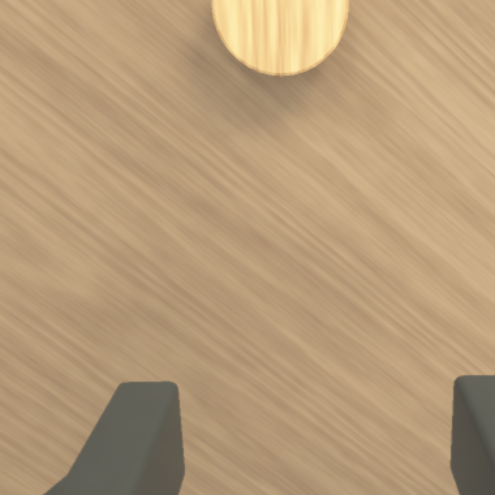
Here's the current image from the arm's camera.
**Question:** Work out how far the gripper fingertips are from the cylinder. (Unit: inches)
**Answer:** About 5.5 inches.

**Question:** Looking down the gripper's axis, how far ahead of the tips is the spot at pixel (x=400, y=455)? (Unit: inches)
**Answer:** 5.5 inches along the approach axis.

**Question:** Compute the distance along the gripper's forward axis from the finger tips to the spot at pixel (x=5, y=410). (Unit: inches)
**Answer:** 5.4 inches or so.

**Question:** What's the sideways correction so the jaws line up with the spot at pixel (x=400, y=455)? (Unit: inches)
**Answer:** Roughly 1.5 inches to the right for the spot at pixel (x=400, y=455).

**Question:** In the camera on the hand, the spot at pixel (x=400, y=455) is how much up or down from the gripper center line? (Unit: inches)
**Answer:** Target offset 4.0 inches down.

